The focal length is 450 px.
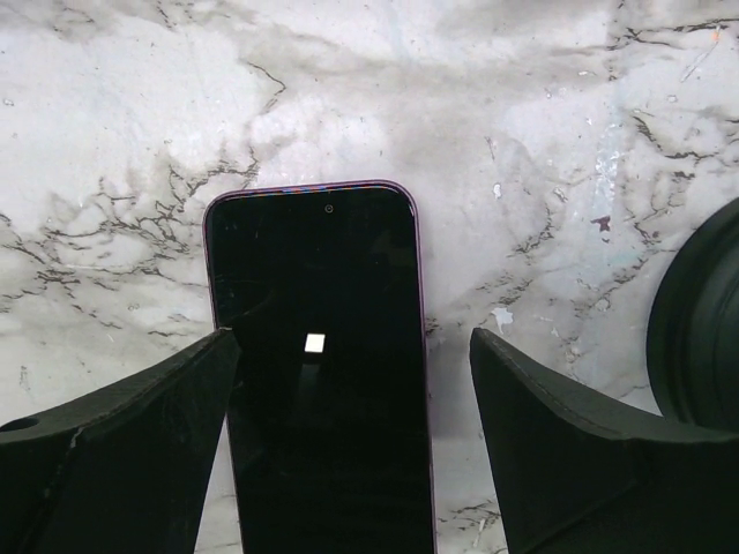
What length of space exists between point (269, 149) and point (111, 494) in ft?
0.364

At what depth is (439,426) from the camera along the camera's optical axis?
165 millimetres

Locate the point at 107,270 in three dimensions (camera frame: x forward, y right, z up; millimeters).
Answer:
(158, -94, 4)

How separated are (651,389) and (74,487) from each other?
175 millimetres

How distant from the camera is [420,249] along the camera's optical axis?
0.157 m

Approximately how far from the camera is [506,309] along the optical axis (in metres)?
0.159

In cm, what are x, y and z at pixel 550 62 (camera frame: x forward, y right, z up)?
(14.8, 5.8, 7.3)

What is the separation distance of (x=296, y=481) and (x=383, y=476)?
0.032 m

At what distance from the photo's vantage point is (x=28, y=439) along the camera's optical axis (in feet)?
0.203

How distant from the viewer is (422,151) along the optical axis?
15.2 cm

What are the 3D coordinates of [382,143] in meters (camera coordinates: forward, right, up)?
(0.152, 0.003, 0.047)

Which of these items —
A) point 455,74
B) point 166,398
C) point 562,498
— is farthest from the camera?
point 455,74

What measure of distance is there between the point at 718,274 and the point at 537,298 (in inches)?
2.20

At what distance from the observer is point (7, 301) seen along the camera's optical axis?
160 mm

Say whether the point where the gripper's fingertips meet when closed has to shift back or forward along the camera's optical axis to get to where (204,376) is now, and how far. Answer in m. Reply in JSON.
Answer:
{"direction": "back", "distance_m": 0.028}

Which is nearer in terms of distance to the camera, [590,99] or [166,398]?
[166,398]

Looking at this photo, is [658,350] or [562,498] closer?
[562,498]

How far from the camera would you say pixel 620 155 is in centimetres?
15.2

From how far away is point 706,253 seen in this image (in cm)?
14.8

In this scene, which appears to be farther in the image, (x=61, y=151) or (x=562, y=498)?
(x=61, y=151)

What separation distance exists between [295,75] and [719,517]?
5.97 inches

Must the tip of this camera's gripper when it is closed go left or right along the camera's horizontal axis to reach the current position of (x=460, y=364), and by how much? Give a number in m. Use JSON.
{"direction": "right", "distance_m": 0.038}

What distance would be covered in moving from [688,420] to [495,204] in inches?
3.89

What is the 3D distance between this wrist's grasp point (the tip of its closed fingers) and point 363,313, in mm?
10

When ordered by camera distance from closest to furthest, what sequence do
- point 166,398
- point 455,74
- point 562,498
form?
point 562,498
point 166,398
point 455,74

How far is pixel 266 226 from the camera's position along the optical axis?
14.8cm

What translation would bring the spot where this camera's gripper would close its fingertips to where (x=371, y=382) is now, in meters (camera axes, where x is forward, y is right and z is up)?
(0.007, 0.006, -0.016)
